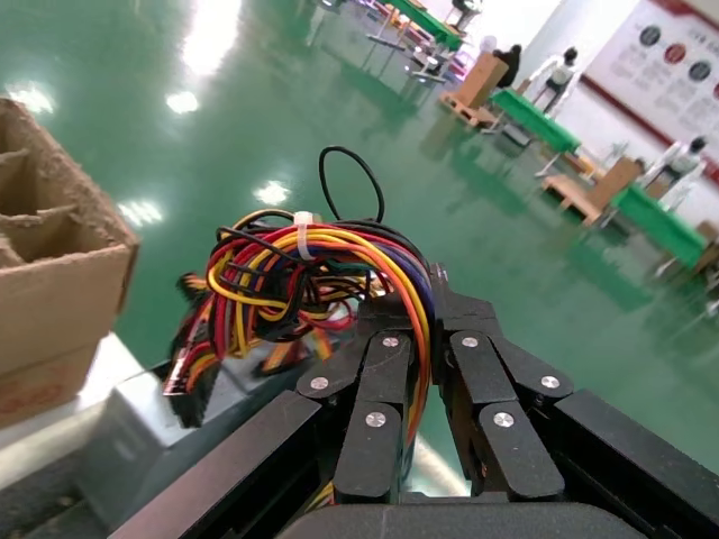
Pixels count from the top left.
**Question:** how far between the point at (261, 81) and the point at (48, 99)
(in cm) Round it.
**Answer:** That's roughly 153 cm.

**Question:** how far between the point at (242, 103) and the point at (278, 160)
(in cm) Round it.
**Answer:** That's roughly 51 cm.

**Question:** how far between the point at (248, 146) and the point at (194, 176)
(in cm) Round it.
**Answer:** That's roughly 51 cm.

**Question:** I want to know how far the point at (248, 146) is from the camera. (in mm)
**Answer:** 2653 mm or so.

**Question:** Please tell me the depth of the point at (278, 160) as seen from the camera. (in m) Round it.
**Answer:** The camera is 2.72 m from the point at (278, 160).

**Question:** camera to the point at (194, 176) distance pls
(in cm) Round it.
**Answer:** About 222 cm.

